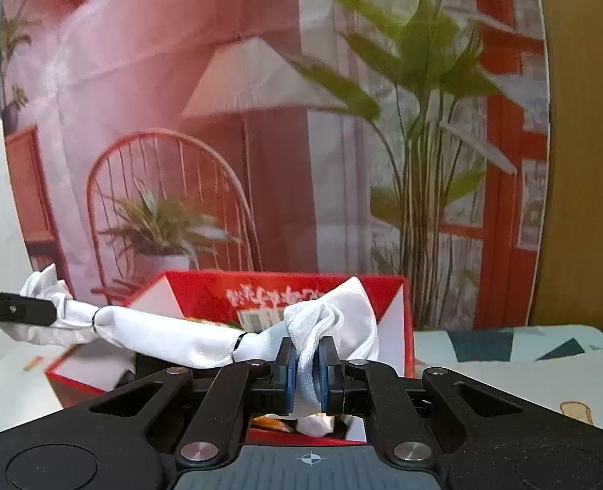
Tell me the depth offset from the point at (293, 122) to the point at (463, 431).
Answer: about -50.6 cm
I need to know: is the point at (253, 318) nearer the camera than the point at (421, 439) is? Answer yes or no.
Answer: no
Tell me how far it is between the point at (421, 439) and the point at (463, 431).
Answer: about 1.0 cm
